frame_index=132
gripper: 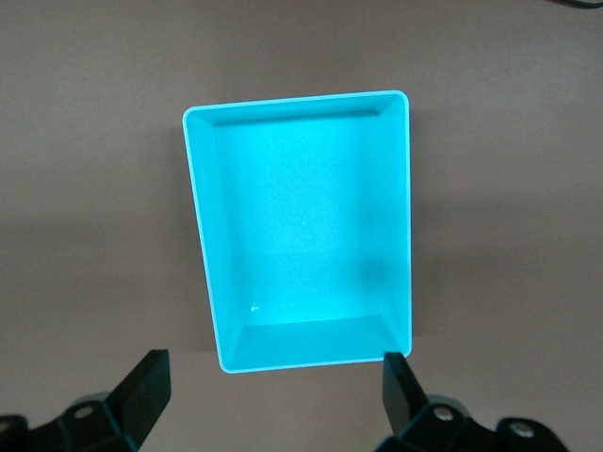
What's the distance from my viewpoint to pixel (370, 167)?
437 millimetres
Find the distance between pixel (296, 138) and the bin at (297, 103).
81 millimetres
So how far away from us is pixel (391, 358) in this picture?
139 millimetres
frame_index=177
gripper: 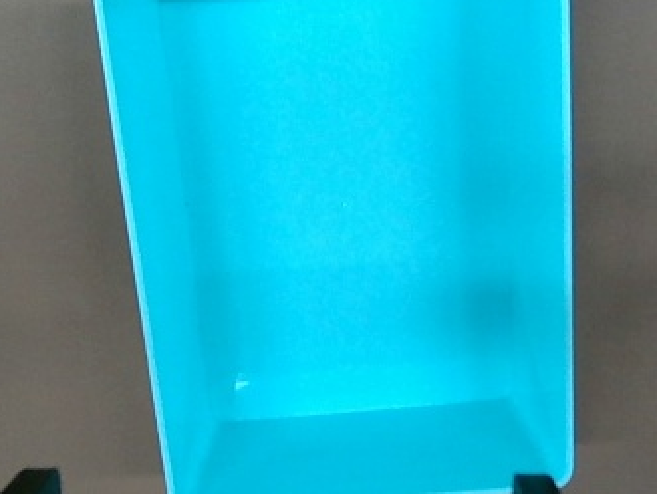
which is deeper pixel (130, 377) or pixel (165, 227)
pixel (130, 377)
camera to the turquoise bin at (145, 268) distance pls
380 millimetres
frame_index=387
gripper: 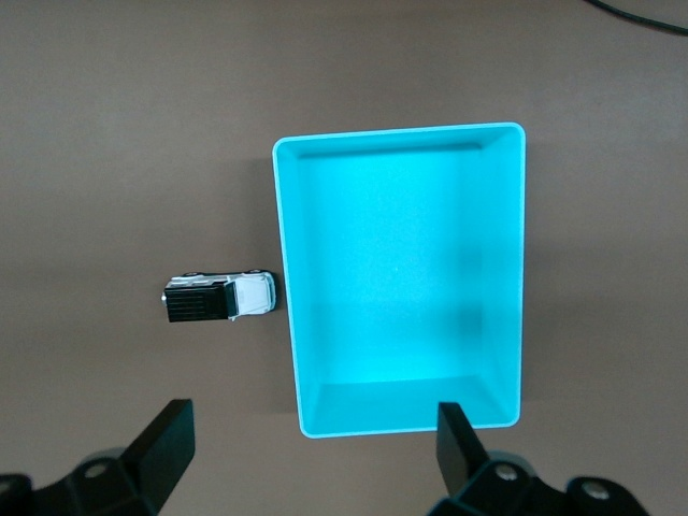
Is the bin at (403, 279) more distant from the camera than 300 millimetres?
yes
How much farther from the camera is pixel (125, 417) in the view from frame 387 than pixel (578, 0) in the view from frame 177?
69 millimetres
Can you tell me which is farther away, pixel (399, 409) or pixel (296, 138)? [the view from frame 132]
pixel (296, 138)
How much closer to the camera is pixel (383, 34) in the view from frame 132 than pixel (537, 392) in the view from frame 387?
76 millimetres
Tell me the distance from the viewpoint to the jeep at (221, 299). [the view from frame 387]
408 millimetres
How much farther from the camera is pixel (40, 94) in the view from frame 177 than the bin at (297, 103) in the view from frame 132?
85 millimetres
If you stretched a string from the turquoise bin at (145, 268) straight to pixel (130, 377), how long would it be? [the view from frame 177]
127 millimetres
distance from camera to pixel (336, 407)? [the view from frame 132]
511 millimetres
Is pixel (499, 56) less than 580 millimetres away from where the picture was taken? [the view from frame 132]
yes
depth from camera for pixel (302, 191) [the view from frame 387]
437 millimetres
